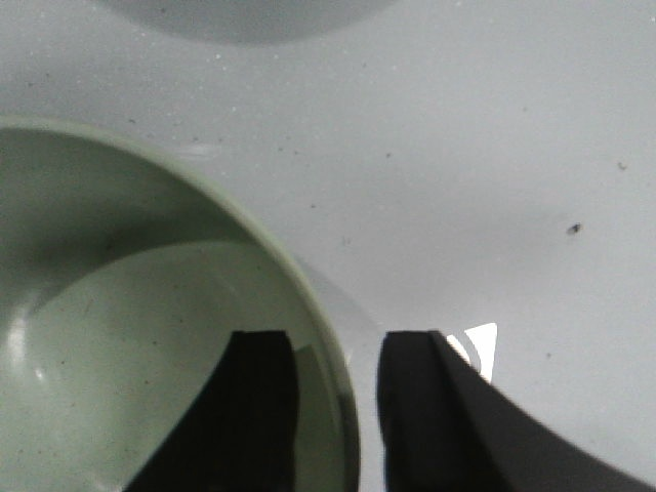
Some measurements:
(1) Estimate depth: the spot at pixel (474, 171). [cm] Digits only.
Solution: 15.1
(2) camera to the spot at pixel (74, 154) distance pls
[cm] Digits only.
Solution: 13.1
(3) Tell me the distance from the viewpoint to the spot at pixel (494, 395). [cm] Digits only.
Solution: 8.3
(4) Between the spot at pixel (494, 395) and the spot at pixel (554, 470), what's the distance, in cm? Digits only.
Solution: 1.8
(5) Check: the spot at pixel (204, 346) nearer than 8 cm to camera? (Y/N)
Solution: N.
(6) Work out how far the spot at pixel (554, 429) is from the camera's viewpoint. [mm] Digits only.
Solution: 158
